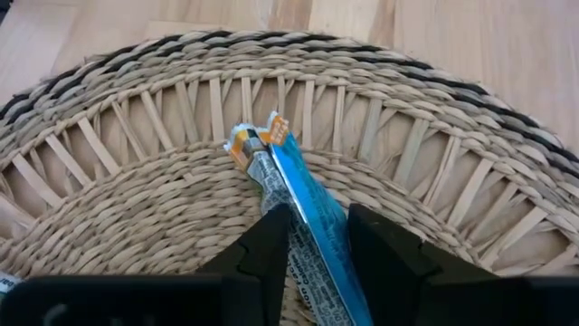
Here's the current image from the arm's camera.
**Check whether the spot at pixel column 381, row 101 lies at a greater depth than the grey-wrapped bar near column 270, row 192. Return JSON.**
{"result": true}

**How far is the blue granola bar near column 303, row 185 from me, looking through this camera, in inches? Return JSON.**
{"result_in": 4.3}

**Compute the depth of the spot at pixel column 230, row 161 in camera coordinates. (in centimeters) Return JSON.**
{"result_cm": 14.5}

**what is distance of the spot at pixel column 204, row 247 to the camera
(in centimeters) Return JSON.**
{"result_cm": 13.4}

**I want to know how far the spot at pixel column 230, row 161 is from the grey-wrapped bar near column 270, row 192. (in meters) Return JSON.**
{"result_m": 0.043}

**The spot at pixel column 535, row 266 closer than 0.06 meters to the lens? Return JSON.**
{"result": false}

